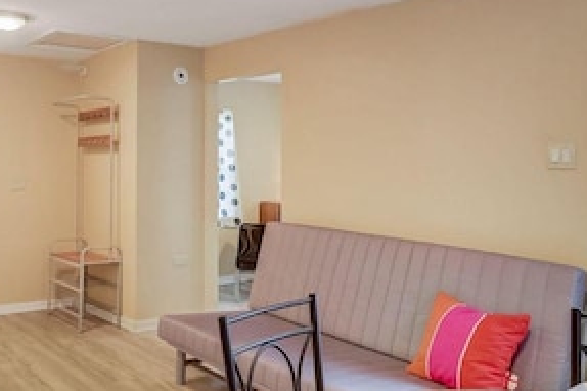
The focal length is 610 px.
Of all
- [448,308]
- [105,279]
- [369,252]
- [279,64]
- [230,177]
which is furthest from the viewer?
[230,177]

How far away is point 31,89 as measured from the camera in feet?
17.2

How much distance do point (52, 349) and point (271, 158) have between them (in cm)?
350

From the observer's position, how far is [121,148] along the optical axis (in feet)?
16.1

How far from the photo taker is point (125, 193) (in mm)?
4852

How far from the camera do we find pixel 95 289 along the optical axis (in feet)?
17.5

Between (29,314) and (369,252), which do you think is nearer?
(369,252)

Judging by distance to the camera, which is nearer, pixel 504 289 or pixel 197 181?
pixel 504 289

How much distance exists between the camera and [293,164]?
14.3ft

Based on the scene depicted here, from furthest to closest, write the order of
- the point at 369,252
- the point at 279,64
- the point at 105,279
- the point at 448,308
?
the point at 105,279 → the point at 279,64 → the point at 369,252 → the point at 448,308

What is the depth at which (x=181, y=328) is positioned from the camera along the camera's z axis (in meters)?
3.61

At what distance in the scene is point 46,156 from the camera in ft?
17.6

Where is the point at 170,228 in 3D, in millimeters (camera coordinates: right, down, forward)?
(-1037, 266, 4948)

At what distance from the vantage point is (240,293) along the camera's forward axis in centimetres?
640

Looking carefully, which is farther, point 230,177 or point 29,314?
point 230,177

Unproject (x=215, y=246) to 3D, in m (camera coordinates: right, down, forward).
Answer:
(-0.68, 0.43, 5.13)

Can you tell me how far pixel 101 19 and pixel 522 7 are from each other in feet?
8.40

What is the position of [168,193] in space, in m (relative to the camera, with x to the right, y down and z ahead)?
(-1.05, -0.02, 4.92)

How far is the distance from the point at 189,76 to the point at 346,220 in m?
1.95

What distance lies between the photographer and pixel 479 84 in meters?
3.31

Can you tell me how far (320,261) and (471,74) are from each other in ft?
4.46

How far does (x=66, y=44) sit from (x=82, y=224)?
5.70 feet

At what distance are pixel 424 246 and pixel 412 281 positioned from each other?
198 millimetres
